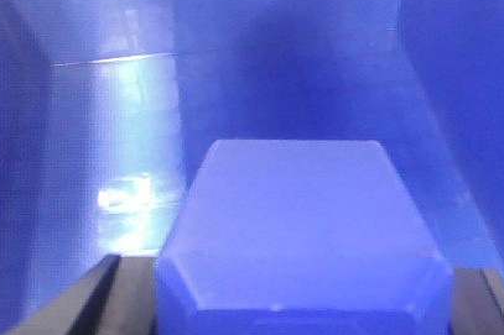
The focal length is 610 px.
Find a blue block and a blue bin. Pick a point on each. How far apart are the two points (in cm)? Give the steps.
Blue block: pixel (304, 276), depth ≈ 8.4 cm
Blue bin: pixel (87, 43), depth ≈ 47.9 cm
Difference in the image plane ≈ 19.4 cm
Depth difference = 47.9 − 8.4 = 39.5 cm
Straight-line distance = √(difference in the image plane² + depth difference²) = √(19.4² + 39.5²) = 44.0 cm
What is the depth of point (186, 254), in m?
0.087
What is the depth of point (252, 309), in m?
0.079
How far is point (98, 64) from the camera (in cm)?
49.6
